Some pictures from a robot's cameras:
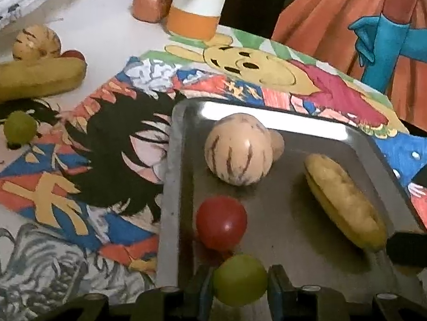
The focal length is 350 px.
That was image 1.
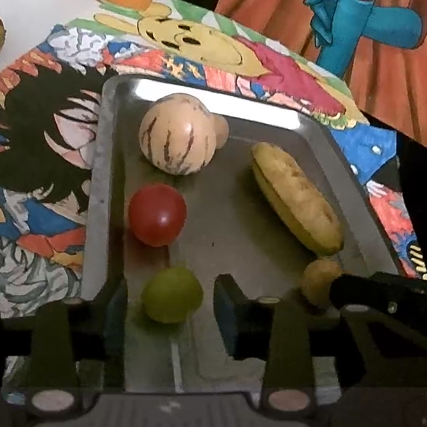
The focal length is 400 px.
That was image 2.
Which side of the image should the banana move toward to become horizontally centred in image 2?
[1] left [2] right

1

